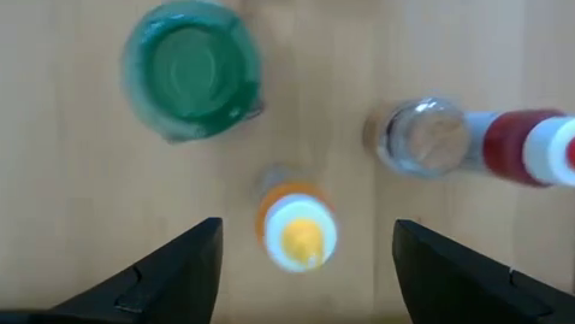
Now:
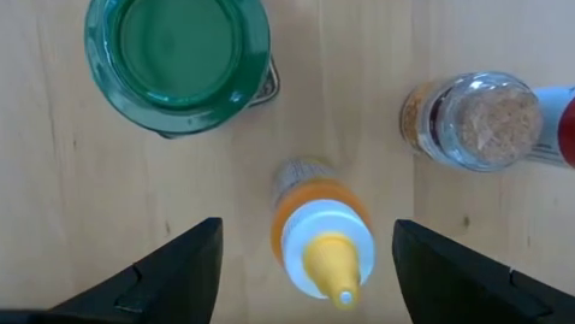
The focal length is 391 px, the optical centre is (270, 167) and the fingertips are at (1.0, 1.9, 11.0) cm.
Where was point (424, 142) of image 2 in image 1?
[381, 153]
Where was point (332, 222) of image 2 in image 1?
[308, 220]
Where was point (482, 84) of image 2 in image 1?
[425, 108]
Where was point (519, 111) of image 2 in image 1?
[452, 130]
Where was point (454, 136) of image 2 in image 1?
[404, 149]
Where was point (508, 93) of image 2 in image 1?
[444, 116]
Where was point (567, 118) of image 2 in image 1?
[488, 137]
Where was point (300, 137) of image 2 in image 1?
[279, 147]
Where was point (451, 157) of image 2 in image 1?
[402, 165]
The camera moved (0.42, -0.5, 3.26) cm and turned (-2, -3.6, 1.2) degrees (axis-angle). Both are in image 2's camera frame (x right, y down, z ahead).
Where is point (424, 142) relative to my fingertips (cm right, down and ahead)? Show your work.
Match in image 1: (381, 153)
Lens distortion: small
Corrected for the turn = (381, 153) rotated by (2, 3.6, -1.2) degrees = (408, 136)
Parallax in x = 408 − 424 = -16 px
Pixels from centre = 408 − 270 = 138 px
Depth = (focal length × move right − pixels from centre × move ahead) ÷ parallax = (391 × 0.42 − 138 × 3.26) ÷ (-16) = (164.22 − 449.88) ÷ (-16) = -285.66 ÷ (-16) = 17.9 cm
Right of the camera = (x − centre x) × depth ÷ focal length = (424 − 270) × 17.9 ÷ 391 = 7.1 cm
Down from the camera = (y − centre y) × depth ÷ focal length = (142 − 167) × 17.9 ÷ 391 = -1.1 cm
From the fingertips = (right, down, depth) − fingertips = (7.1, -1.1, 17.9) − (1.0, 1.9, 11.0) = (6.1, -3.0, 6.9) cm
Is that point where the fingertips would close? no
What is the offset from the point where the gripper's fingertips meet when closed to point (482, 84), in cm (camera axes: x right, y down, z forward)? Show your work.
Match in image 1: (425, 108)
Lens distortion: small
Corrected for the turn = (425, 108) rotated by (2, 3.6, -1.2) degrees = (454, 89)
Parallax in x = 454 − 482 = -28 px
Pixels from centre = 454 − 270 = 184 px
Depth = (focal length × move right − pixels from centre × move ahead) ÷ parallax = (391 × 0.42 − 184 × 3.26) ÷ (-28) = (164.22 − 599.84) ÷ (-28) = -435.62 ÷ (-28) = 15.6 cm
Right of the camera = (x − centre x) × depth ÷ focal length = (482 − 270) × 15.6 ÷ 391 = 8.5 cm
Down from the camera = (y − centre y) × depth ÷ focal length = (84 − 167) × 15.6 ÷ 391 = -3.3 cm
From the fingertips = (right, down, depth) − fingertips = (8.5, -3.3, 15.6) − (1.0, 1.9, 11.0) = (7.5, -5.2, 4.6) cm
Is that point where the fingertips would close? no
